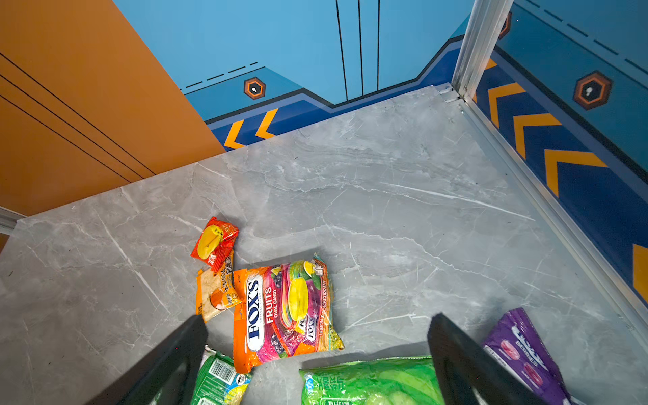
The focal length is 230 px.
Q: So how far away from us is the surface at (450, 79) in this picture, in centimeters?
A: That's 54.0 centimeters.
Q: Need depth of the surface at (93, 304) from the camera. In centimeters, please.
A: Roughly 43.3 centimeters from the viewpoint.
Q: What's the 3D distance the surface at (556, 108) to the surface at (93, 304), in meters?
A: Around 0.868 meters, point to point.
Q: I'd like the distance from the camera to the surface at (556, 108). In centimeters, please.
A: I'd say 35.9 centimeters.
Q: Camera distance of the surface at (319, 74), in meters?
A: Around 0.472 meters.
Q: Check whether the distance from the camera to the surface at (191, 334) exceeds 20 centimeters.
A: No
